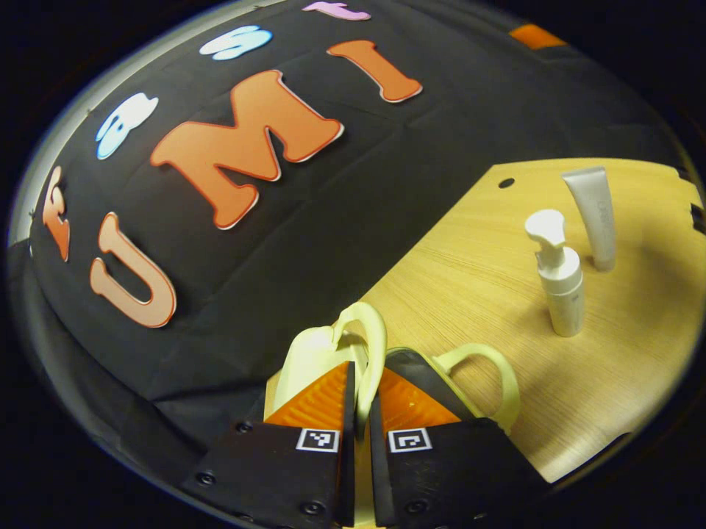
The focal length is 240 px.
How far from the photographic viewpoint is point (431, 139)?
53.2 centimetres

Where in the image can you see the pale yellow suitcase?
[311,361]

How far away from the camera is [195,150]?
369mm

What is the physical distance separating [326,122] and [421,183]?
0.980 feet

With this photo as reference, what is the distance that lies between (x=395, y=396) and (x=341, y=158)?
0.529 metres

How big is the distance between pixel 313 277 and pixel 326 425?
50.0 cm

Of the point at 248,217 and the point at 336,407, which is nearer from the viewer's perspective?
the point at 336,407

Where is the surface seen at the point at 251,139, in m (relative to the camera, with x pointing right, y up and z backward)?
(-0.219, 0.305, -0.403)

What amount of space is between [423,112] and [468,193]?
31.0 cm

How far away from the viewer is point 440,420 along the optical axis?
0.231 feet

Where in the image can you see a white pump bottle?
[560,275]

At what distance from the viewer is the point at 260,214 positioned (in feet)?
1.562

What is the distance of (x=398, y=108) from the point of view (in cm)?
47.4

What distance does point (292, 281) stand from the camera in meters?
0.546

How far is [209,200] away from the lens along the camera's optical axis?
422mm

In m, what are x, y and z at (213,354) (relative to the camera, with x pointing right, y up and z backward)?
(-0.389, -0.281, -0.526)

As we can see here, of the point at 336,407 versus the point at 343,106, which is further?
the point at 343,106

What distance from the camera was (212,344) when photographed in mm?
521

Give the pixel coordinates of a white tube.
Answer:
[594, 212]
